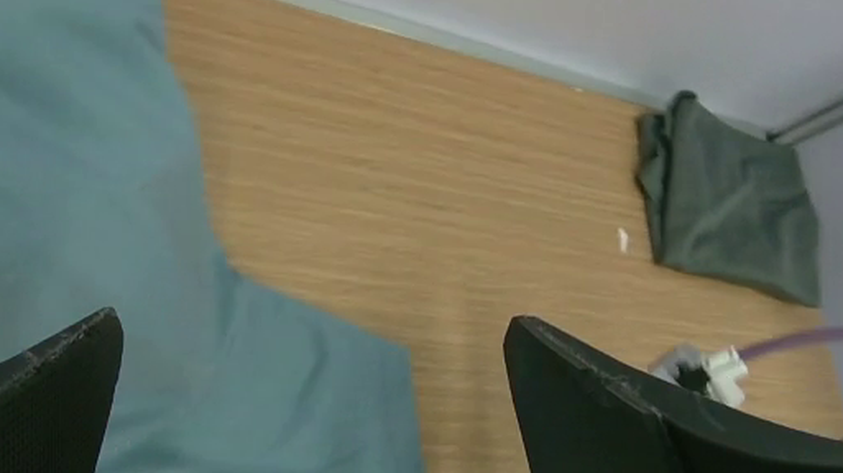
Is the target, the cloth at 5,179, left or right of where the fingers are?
left

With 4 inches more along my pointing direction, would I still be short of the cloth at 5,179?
yes

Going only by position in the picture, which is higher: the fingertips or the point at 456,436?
the fingertips

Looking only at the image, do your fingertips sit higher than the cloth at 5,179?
no

